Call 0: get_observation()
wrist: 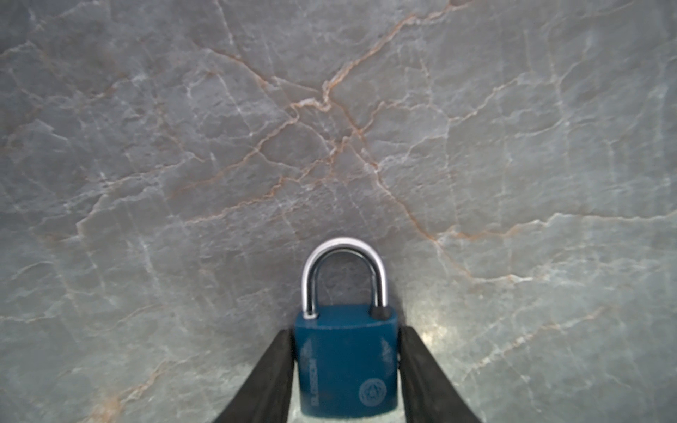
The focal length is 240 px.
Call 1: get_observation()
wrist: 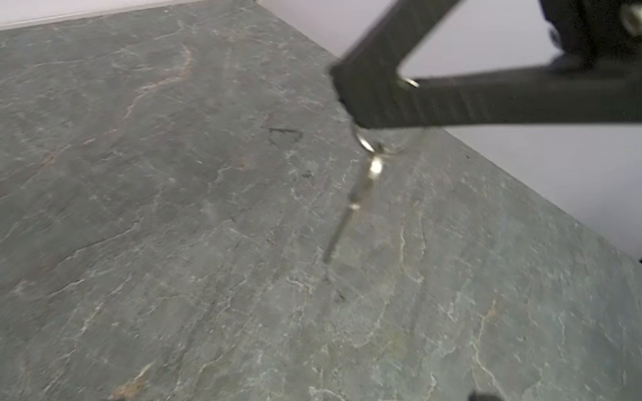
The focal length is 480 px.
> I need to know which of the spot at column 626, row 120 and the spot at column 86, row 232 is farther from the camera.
The spot at column 86, row 232
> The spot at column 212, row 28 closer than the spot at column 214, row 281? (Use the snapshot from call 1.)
No
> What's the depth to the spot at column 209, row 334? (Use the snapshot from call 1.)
34.7 centimetres
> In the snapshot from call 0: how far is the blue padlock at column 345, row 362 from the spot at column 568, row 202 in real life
10.2 centimetres
